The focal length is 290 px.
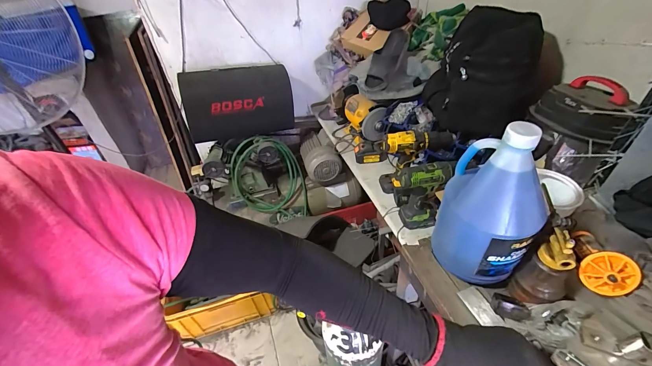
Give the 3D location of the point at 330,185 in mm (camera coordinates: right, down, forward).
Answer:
(24, 17, 1716)

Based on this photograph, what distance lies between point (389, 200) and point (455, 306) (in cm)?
61.7

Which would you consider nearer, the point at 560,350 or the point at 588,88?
the point at 560,350

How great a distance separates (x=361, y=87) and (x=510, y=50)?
0.626m

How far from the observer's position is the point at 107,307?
194mm

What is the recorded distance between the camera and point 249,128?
145.8 centimetres

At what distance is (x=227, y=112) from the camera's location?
54.69 inches

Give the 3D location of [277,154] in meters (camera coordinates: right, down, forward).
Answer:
(-0.255, -0.147, 1.538)

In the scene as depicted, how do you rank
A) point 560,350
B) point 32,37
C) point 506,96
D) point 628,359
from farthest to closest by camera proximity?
point 32,37 > point 506,96 > point 560,350 > point 628,359

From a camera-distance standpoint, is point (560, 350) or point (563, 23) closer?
point (560, 350)

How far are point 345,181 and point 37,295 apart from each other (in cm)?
159.0

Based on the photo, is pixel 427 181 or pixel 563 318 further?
pixel 427 181

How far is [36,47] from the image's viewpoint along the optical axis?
1242 millimetres

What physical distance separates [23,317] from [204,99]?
53.10 inches

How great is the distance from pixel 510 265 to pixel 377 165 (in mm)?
871

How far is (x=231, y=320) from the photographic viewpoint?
152.2cm

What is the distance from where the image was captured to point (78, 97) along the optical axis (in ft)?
6.391

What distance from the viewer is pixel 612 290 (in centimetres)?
40.6

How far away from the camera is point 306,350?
4.771 ft

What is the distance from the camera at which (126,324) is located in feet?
0.663

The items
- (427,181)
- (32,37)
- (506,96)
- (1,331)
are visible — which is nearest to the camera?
(1,331)

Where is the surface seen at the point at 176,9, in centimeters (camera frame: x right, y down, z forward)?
(-64.7, -75.3, 127.9)

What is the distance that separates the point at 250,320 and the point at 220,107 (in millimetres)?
1107
